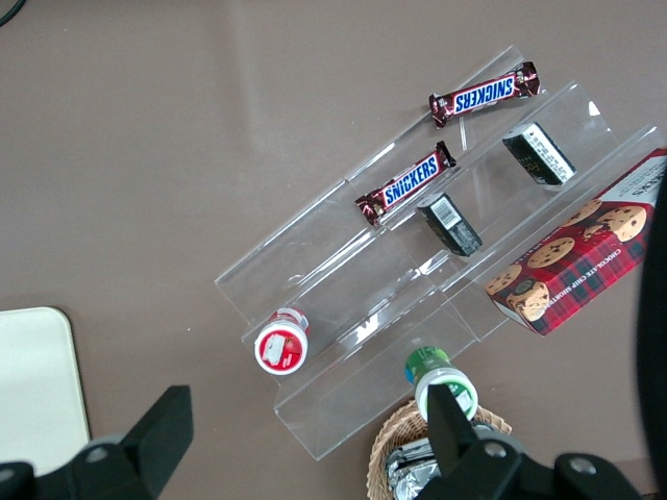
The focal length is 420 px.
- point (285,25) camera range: 56.0 cm
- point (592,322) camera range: 60.4 cm
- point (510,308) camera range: 39.9 cm
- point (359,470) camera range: 62.4 cm
